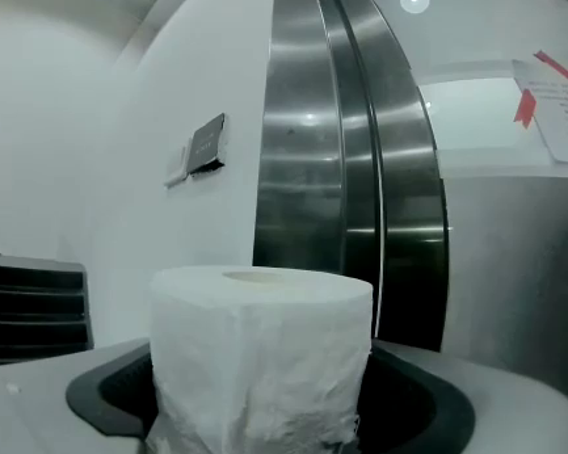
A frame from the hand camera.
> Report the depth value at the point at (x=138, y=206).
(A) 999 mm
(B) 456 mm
B
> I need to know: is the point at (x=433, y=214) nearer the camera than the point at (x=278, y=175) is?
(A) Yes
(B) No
B
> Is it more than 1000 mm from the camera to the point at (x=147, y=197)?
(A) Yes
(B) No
B
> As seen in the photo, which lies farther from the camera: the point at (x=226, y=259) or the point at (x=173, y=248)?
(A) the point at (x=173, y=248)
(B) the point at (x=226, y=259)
A
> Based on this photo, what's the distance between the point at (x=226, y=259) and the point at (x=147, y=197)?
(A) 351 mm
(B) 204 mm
A
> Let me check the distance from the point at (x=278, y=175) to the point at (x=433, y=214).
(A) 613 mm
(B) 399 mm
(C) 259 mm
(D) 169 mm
C
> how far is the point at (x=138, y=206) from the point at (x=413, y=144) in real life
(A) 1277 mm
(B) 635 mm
B
